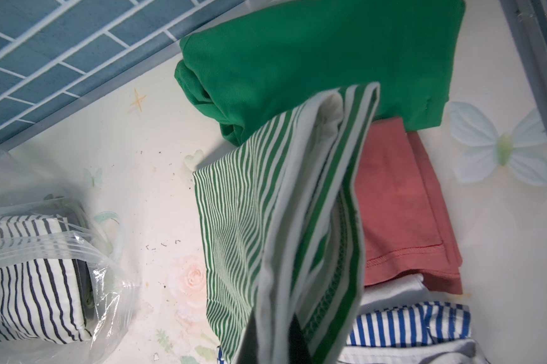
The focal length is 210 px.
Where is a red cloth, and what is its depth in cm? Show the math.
Location: (410, 239)
Opposite edges: (397, 117), (413, 272)
Size in pixels = sqrt((413 - 397)**2 + (272 - 117)**2) = 156 px
Physical size ~ 15.3 cm
Depth = focal length * physical size / size in pixels = 210 * 15.3 / 156 = 20.6 cm
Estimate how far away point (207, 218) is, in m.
0.280
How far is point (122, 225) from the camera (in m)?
0.342
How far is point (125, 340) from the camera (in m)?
0.341
